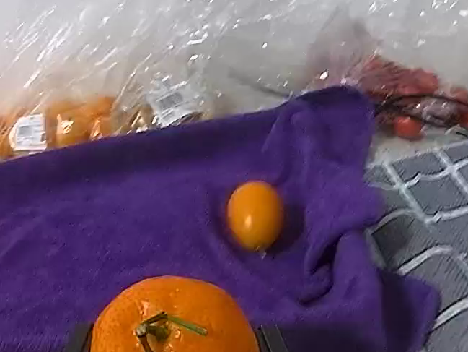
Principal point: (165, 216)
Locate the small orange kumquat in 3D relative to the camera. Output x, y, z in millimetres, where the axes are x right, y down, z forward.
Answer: (42, -5, 235)
